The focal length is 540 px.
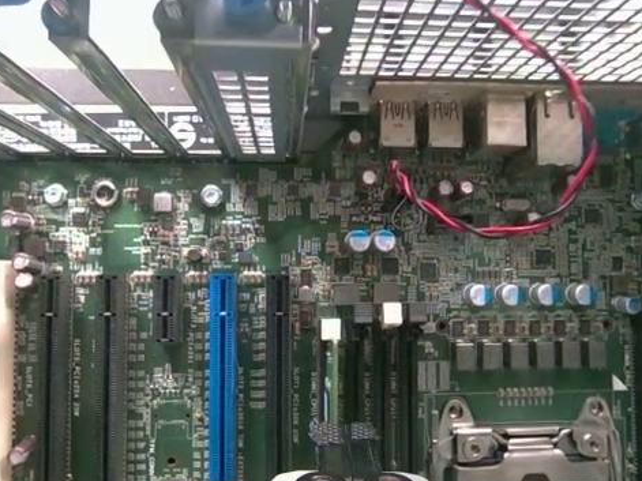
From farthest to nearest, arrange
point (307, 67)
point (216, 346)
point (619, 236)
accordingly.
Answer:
point (619, 236)
point (216, 346)
point (307, 67)

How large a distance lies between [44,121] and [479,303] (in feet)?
0.53

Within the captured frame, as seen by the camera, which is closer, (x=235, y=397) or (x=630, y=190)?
(x=235, y=397)

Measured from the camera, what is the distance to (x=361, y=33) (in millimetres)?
142

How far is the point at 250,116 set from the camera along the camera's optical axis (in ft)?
0.49

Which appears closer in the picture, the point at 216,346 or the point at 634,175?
the point at 216,346

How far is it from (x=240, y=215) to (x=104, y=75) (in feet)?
0.31

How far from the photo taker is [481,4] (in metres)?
0.10

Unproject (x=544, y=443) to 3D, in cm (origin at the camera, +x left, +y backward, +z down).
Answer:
(-8.5, -20.3, 7.7)

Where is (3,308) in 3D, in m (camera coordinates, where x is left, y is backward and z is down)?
(0.113, -0.189, 0.024)

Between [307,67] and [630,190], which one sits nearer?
[307,67]

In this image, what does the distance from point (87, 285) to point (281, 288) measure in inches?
2.87

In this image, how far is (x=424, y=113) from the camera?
0.20 meters

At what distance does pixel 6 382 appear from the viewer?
0.19 meters

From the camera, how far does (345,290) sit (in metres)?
0.20

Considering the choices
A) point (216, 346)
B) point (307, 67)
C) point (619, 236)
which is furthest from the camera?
point (619, 236)

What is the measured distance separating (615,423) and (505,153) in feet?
0.38

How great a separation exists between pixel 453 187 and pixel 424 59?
0.06 meters

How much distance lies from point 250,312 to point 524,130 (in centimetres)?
11.9

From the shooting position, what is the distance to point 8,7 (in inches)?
3.75

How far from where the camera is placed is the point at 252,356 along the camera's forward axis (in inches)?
7.98

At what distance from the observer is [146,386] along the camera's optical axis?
0.20 metres

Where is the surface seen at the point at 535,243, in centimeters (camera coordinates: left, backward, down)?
(-8.5, -21.2, 0.1)
